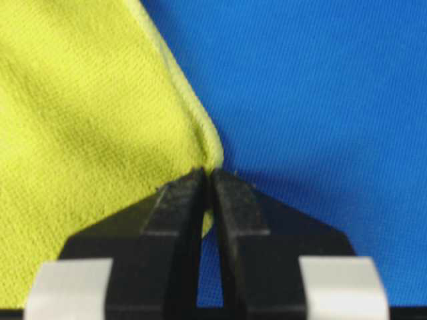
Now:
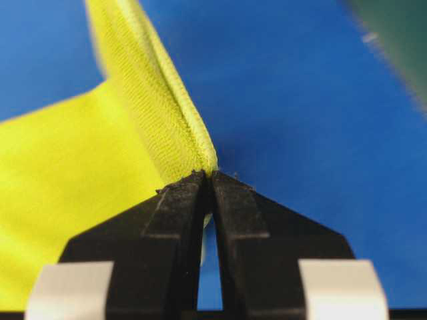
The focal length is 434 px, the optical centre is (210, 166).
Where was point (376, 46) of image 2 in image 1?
out of view
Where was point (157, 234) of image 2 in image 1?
on the gripper
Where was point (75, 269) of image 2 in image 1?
on the gripper
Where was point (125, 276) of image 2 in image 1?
on the gripper
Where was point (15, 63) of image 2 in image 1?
out of view
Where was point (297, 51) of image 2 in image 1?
out of view
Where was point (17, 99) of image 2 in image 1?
out of view
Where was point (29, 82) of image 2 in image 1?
out of view
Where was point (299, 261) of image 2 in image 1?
on the gripper
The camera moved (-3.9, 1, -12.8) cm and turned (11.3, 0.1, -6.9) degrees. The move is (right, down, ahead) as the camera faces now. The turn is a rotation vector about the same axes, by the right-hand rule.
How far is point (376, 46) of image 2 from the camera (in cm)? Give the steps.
Same point in image 1: out of view, so can't triangulate
Depth by eye ≈ 34.8 cm
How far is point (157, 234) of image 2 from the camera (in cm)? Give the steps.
Same point in image 1: it moves with the camera, so can't triangulate
Depth by eye ≈ 8.9 cm
